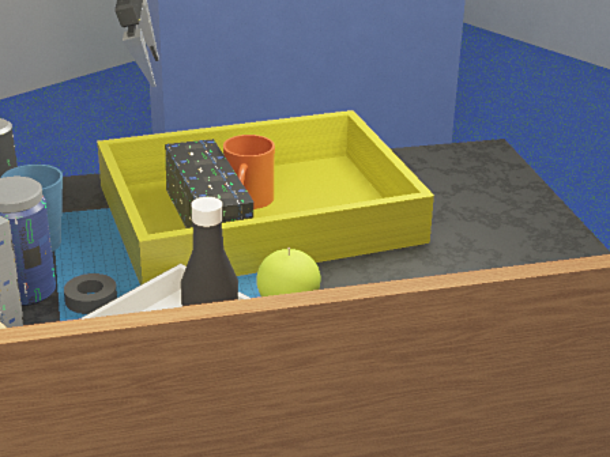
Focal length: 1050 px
- The jar at (25, 233) or the mug at (253, 166): which one is farther away from the camera?
[A] the jar [B] the mug
- [B] the mug
- What's the z-distance of the spot at pixel (172, 203) from the camera?
[A] 1.5 meters [B] 3.0 meters [C] 0.8 meters
- [A] 1.5 meters
- Give the 3D distance separating the jar at (25, 233) and the mug at (253, 166).
[A] 0.6 meters [B] 0.4 meters
- [B] 0.4 meters
- How far would I have to move to get from the spot at pixel (238, 261) to the spot at pixel (278, 182) in a straight line, in metres? Round it.
- 0.3 meters
- how far away is the spot at pixel (245, 147) from the camera in this shot
[A] 0.8 meters [B] 1.5 meters
- [B] 1.5 meters
- What's the z-distance of the spot at pixel (609, 425) from the camera?
[A] 0.1 meters [B] 0.2 meters [C] 1.0 meters [D] 0.5 meters
- [C] 1.0 meters
- Is the spot at pixel (164, 196) in excess of 0.81 meters from the lens?
[A] No [B] Yes
- [B] Yes
